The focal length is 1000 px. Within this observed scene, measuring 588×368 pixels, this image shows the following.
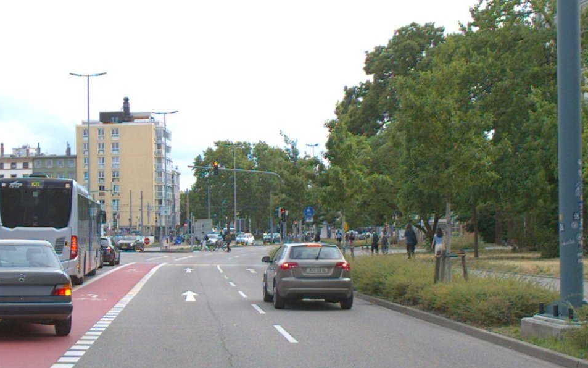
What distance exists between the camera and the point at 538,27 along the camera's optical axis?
4608 cm

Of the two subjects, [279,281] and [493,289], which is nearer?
[493,289]

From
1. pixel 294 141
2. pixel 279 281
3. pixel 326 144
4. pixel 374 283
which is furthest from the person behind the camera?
pixel 294 141

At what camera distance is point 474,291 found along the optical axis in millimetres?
18028

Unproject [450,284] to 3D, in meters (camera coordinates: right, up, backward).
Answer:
(2.91, -1.81, -18.88)

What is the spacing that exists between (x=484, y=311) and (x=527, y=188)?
2730cm

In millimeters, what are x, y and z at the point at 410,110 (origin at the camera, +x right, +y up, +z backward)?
(2501, 1501, -22031)

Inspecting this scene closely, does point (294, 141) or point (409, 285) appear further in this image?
point (294, 141)

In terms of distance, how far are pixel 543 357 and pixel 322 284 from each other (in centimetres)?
872

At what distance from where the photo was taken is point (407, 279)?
2306cm

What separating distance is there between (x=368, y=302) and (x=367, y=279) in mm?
1167

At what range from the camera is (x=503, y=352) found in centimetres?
1374

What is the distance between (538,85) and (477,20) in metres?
3.76

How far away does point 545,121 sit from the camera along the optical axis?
41143 millimetres

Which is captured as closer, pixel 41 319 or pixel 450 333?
pixel 41 319

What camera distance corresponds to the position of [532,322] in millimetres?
15390

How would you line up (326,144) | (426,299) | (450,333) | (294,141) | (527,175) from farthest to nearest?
(294,141) → (527,175) → (326,144) → (426,299) → (450,333)

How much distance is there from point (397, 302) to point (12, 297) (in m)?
10.7

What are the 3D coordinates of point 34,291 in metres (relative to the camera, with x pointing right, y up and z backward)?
(-3.69, -1.45, -13.94)

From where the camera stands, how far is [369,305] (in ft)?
75.7

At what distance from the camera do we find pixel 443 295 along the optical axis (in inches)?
762

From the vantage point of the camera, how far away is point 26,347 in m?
13.5

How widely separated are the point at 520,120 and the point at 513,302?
2953 cm
